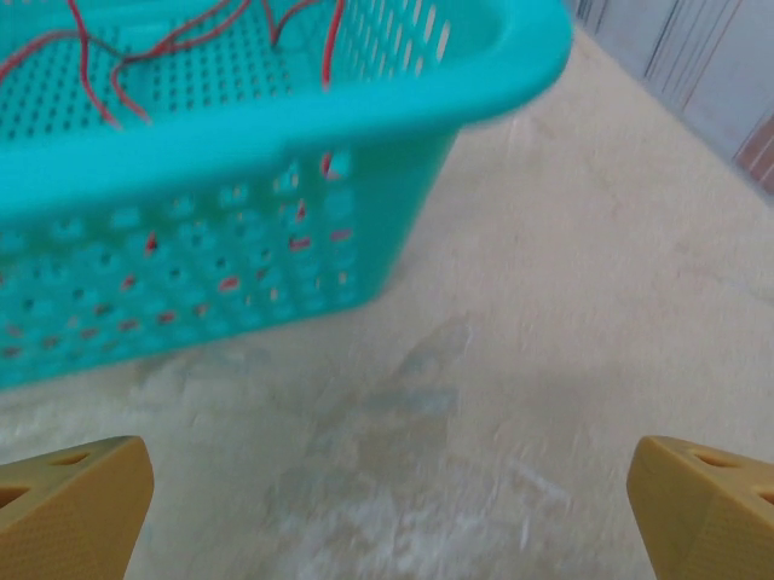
remaining stroke from fingertips to the teal basket at (191, 228):
0.027 m
fingers-to-teal basket at (191, 228) vertical offset, tool frame:
0.038 m up
left or right from the fingertips to the teal basket at (191, 228):
left
